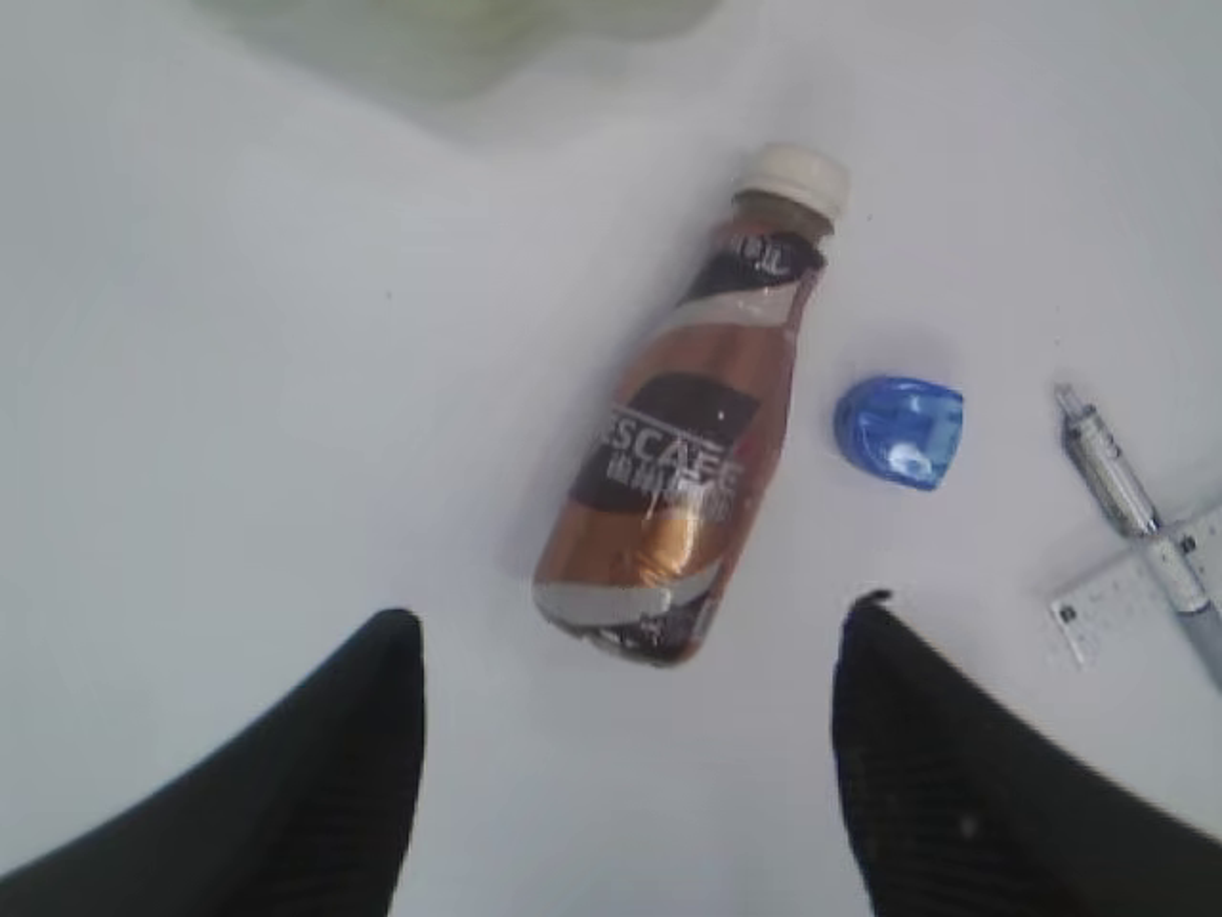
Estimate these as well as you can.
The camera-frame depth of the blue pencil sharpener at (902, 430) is 12.4 inches.
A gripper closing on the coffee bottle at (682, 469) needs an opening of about 2.1 inches.
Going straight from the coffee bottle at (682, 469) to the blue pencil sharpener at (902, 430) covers 3.6 inches.
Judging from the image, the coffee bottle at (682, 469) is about 6.3 inches long.
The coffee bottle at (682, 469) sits 10.6 inches from the camera.
